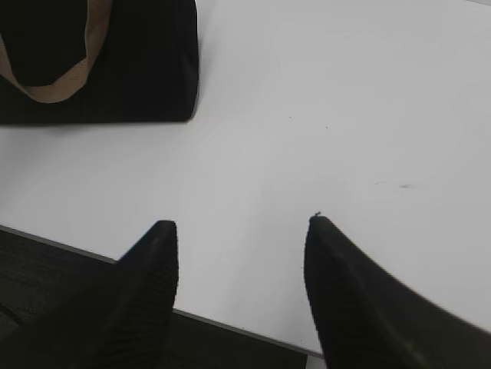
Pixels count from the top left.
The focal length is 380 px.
The Euclidean distance from the gripper fingertips to the bag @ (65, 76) is 0.328 meters.
